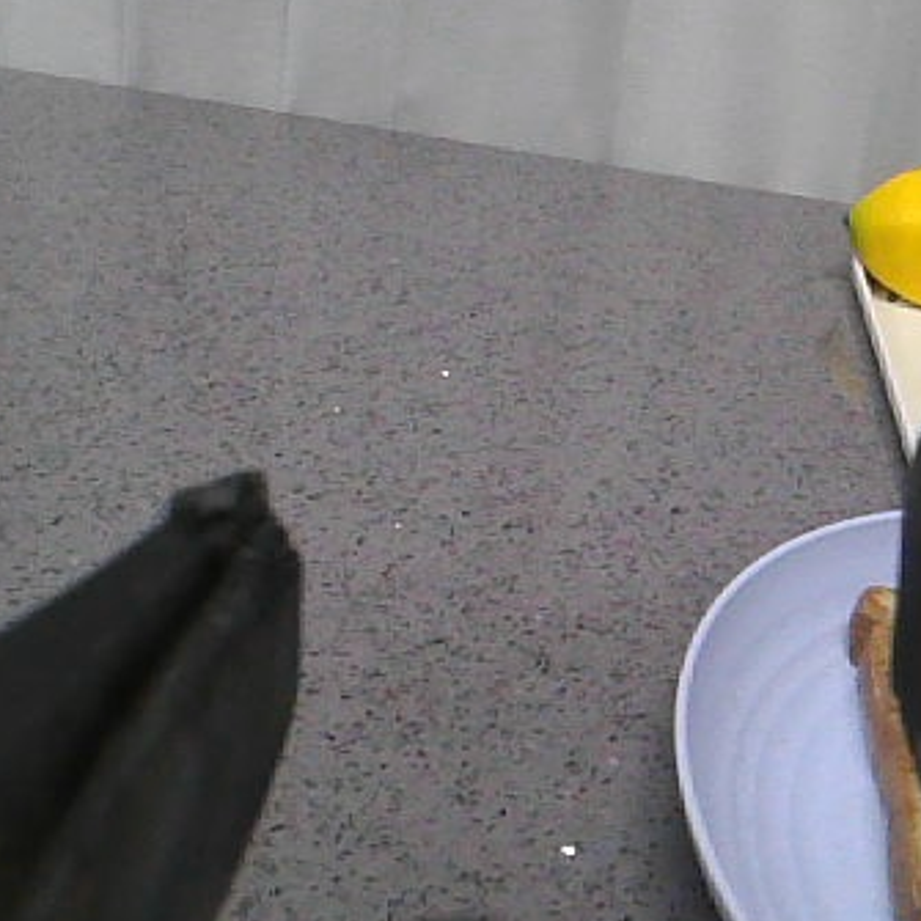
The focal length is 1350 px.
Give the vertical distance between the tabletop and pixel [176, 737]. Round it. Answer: 17cm
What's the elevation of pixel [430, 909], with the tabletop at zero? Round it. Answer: 0cm
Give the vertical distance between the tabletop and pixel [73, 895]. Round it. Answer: 17cm
